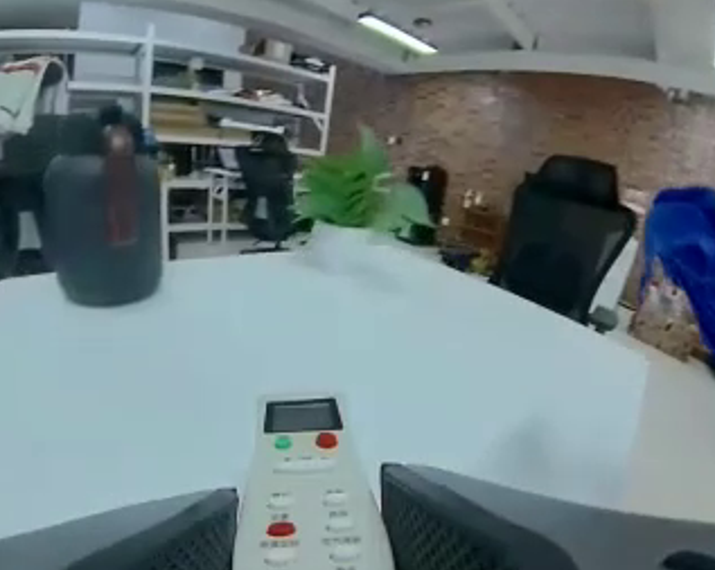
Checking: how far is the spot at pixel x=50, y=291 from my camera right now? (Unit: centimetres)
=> Roughly 32.6 cm.
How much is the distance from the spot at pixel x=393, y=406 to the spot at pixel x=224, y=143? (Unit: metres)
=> Roughly 3.213 m.
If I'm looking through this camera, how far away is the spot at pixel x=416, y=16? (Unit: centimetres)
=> Roughly 355.7 cm.
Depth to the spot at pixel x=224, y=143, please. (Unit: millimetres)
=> Roughly 2871 mm.
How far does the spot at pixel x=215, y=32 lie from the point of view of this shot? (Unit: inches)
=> Roughly 138.1 in.
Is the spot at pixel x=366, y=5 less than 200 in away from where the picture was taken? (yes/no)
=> Yes.
